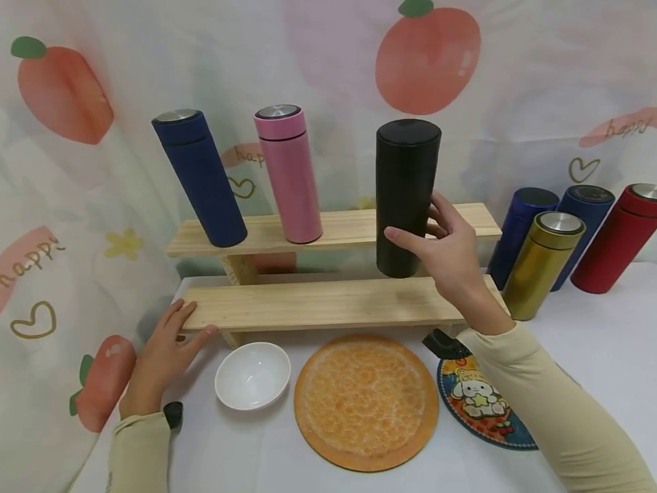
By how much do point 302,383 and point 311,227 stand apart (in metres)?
0.275

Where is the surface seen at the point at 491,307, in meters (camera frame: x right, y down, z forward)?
(0.169, 0.070, 0.340)

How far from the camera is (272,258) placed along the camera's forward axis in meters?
0.731

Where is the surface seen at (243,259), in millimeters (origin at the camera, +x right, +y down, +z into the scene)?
(-166, 28, 645)

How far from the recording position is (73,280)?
48.2 centimetres

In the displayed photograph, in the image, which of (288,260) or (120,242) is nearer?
(120,242)

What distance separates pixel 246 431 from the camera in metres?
0.472

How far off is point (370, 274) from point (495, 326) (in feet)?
1.290

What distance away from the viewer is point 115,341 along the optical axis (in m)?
0.555

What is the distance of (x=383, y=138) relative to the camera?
12.89 inches

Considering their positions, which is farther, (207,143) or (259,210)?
(259,210)

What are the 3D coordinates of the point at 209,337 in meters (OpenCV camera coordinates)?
(-0.191, 0.163, 0.535)

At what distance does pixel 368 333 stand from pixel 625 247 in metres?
0.449

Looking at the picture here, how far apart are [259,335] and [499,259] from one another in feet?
1.512

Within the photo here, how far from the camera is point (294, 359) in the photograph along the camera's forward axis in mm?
562

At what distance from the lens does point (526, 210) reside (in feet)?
1.701

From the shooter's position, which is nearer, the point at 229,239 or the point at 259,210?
the point at 229,239

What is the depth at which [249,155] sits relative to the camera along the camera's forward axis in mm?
559

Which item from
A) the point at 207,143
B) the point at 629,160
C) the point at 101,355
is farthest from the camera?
the point at 629,160

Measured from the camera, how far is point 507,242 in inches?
22.15

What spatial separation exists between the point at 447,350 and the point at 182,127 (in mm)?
446

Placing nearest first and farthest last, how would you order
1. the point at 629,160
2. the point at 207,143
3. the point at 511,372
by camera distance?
the point at 511,372, the point at 207,143, the point at 629,160

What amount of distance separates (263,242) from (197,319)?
18.5 centimetres
